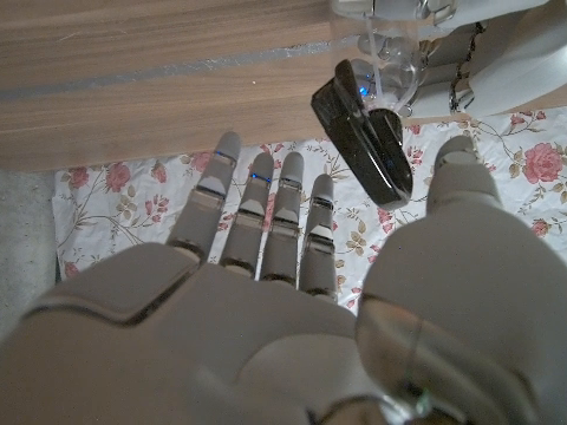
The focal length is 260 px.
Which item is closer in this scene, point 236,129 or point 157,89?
point 157,89

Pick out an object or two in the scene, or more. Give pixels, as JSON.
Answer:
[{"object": "black pump", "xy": [366, 129]}]

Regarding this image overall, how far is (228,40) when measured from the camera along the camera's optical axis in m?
0.308

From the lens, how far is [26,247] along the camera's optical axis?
2.112 ft

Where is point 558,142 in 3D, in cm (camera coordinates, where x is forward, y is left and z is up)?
(52.4, -59.5, 14.1)

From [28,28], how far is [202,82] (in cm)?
16.5

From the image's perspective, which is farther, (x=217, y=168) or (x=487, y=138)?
(x=487, y=138)

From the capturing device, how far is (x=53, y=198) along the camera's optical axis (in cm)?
65.5

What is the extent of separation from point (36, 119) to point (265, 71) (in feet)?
1.180

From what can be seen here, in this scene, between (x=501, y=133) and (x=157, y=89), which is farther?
(x=501, y=133)

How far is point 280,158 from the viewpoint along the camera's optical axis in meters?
0.602

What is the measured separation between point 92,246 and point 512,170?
940 mm

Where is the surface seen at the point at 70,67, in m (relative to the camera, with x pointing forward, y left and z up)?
(0.334, 0.247, 0.156)

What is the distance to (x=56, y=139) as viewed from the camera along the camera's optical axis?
0.502 m

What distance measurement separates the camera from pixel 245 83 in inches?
15.06

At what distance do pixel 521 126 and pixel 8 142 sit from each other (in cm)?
99.1

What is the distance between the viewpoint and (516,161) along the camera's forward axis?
53.0cm

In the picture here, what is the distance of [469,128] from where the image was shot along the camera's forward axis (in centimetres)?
55.0
